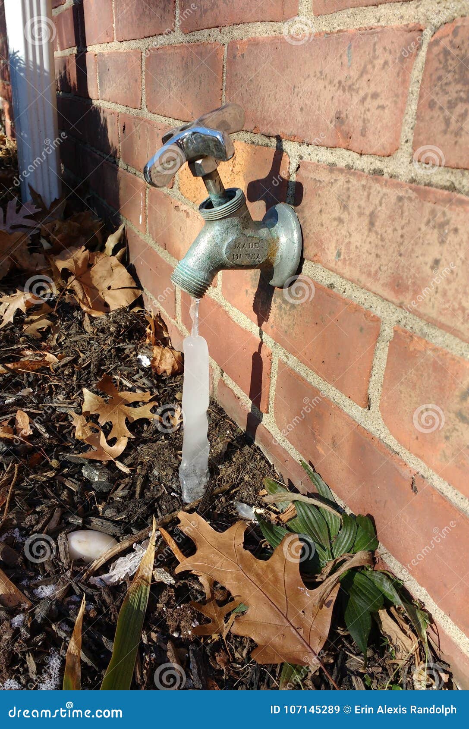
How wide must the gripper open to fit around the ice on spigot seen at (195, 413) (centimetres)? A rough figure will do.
~2 cm
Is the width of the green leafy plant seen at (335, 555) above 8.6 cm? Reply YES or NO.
YES
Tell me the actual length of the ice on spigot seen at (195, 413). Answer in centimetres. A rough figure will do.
~19 cm
